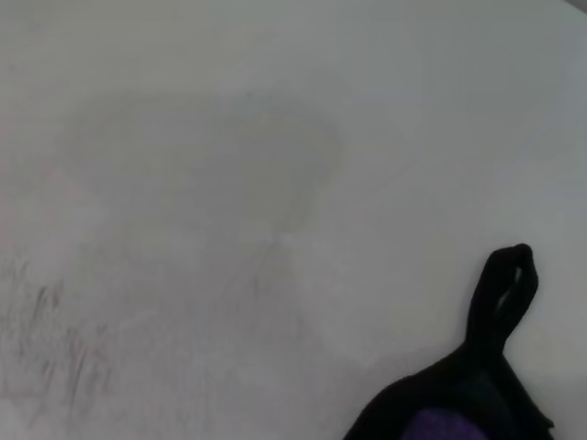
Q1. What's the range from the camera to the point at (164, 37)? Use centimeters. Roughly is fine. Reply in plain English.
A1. It's roughly 28 centimeters from the lens.

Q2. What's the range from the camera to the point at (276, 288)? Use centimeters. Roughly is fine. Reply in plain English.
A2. It's roughly 23 centimeters from the lens.

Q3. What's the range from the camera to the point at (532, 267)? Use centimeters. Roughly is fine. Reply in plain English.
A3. It's roughly 24 centimeters from the lens.

